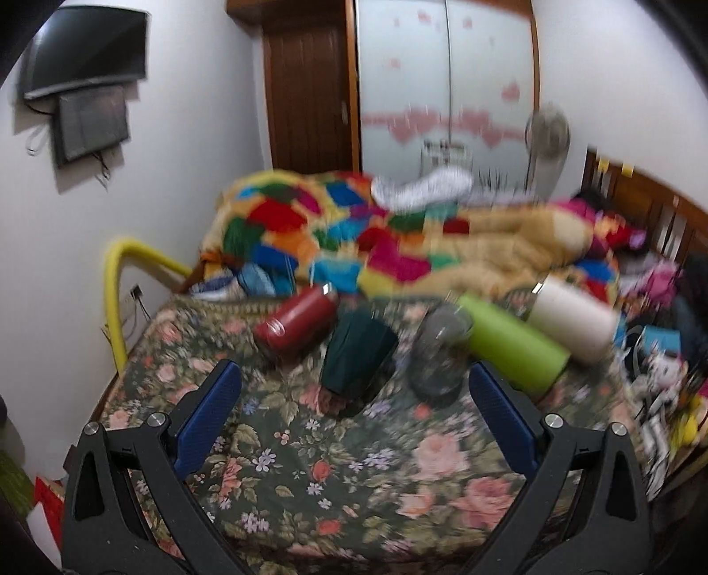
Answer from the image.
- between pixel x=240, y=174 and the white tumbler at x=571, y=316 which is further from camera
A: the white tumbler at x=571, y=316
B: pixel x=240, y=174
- B
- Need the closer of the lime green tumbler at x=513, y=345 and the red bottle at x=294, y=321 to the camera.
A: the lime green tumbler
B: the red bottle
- A
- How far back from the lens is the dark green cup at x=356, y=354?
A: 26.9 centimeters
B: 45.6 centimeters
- A
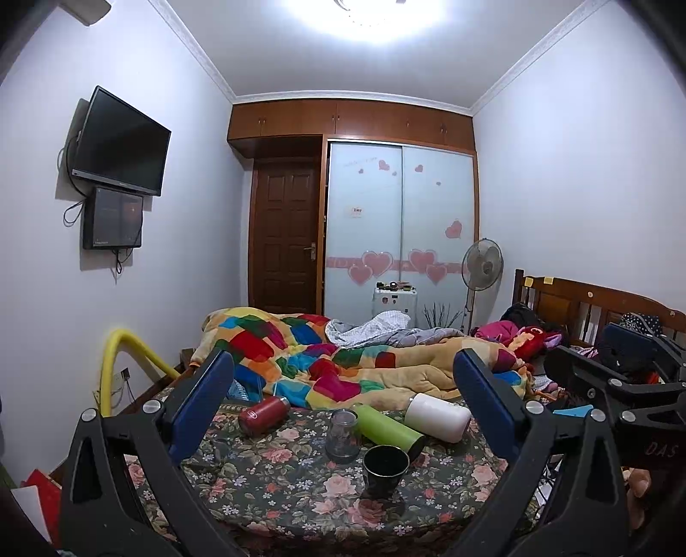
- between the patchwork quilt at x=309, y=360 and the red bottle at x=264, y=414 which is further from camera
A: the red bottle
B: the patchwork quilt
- B
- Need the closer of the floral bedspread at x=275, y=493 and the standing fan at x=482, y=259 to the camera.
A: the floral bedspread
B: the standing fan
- A
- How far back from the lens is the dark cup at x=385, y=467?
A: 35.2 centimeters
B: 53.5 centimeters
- A
